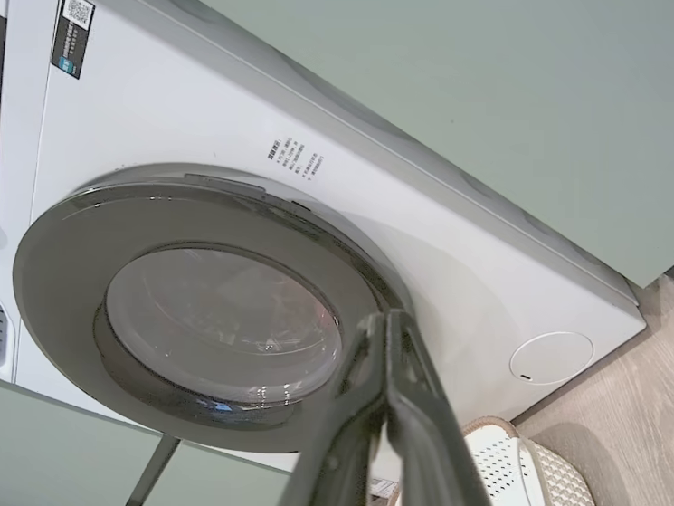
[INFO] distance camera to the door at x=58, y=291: 542 millimetres.
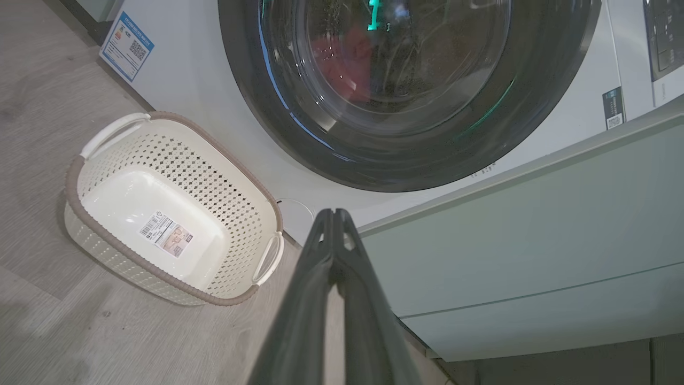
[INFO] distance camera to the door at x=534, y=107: 357 millimetres.
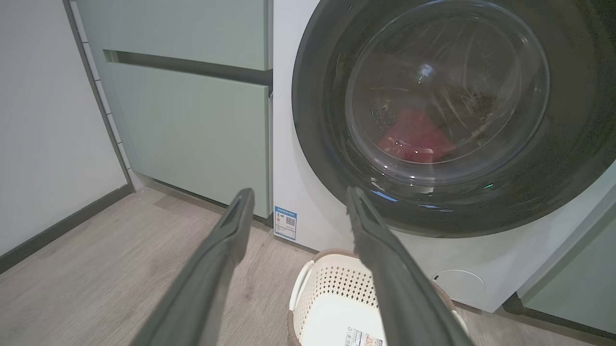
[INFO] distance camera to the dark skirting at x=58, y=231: 722 millimetres.
